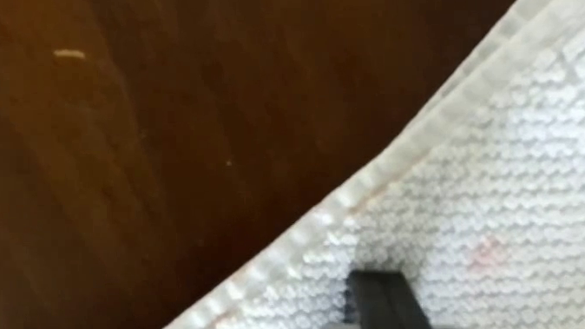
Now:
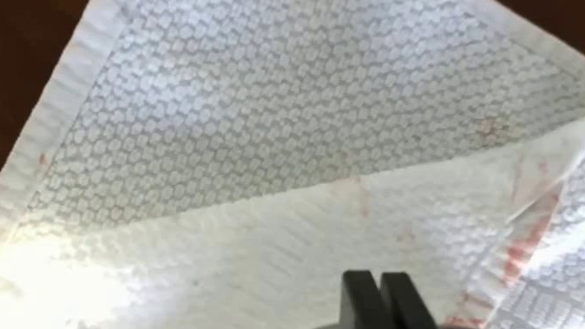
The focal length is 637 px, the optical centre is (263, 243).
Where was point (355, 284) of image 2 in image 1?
on the gripper
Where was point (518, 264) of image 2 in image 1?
out of view
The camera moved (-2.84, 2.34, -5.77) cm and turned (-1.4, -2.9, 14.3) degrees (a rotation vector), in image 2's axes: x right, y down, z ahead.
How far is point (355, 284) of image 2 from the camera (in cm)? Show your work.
Same point in image 1: it moves with the camera, so can't triangulate
Estimated depth ≈ 15.9 cm
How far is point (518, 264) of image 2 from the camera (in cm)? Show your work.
Same point in image 1: out of view, so can't triangulate
Estimated depth ≈ 22.8 cm
